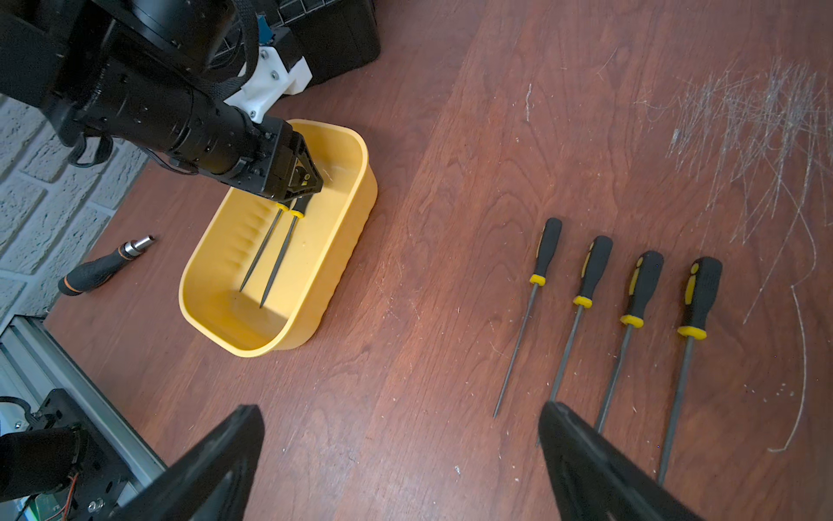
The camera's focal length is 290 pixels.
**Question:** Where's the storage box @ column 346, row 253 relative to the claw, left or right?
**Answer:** left

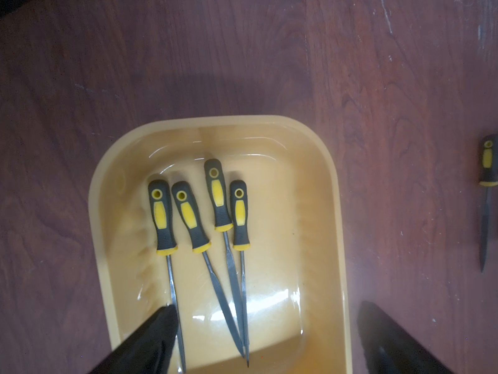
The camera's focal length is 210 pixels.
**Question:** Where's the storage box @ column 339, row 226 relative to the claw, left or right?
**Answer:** right

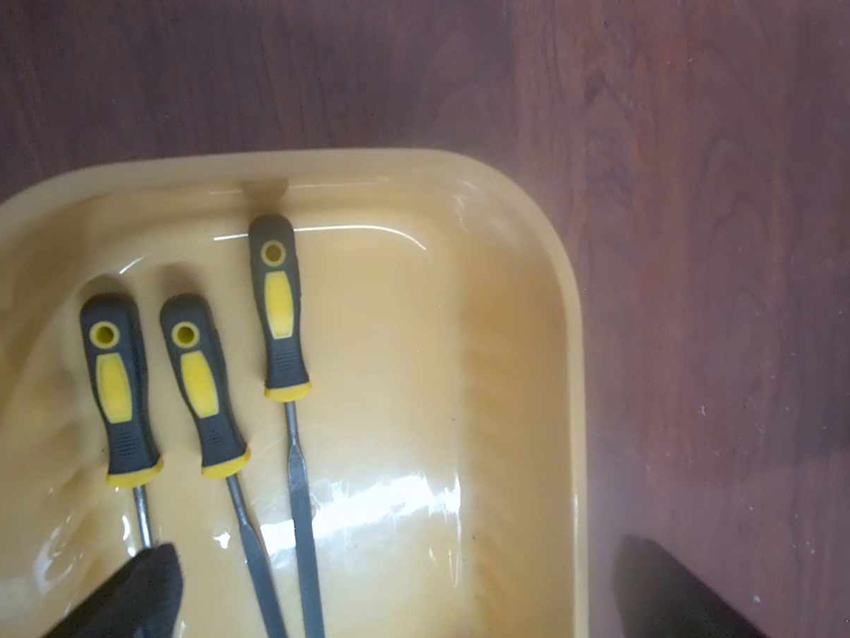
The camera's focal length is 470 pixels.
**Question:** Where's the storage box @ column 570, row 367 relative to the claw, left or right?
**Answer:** right

